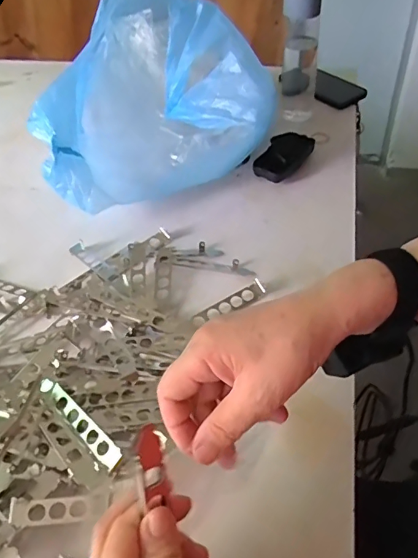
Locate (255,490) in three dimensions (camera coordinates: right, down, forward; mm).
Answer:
(39, 179, 392)

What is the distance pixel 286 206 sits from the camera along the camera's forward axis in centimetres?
60.7

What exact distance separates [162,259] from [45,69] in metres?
0.623

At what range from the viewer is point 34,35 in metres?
1.466

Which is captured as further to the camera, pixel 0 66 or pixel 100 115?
pixel 0 66

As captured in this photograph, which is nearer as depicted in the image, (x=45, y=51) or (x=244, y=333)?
(x=244, y=333)

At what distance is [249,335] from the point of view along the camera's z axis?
11.59 inches

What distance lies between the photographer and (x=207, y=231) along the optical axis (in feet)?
1.945

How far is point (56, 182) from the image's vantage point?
0.546m

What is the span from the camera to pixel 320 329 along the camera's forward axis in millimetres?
290

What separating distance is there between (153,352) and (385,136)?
1.591m

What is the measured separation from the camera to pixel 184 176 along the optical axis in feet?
2.083

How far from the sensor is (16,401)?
42.6cm

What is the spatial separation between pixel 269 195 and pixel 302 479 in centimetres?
36.9

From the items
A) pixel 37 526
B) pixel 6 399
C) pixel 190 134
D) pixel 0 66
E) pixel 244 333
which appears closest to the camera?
pixel 244 333

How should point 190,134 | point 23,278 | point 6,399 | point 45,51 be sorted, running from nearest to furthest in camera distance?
point 6,399 < point 23,278 < point 190,134 < point 45,51

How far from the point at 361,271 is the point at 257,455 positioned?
19.7 cm

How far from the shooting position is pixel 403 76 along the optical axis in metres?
1.561

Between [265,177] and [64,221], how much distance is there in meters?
0.287

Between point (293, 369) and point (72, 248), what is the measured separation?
0.386 metres

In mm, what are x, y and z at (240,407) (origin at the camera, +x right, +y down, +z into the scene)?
(20, 82, 295)

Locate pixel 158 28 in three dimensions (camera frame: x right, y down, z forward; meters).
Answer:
(-0.073, -0.364, 0.668)

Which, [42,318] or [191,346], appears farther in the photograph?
[42,318]
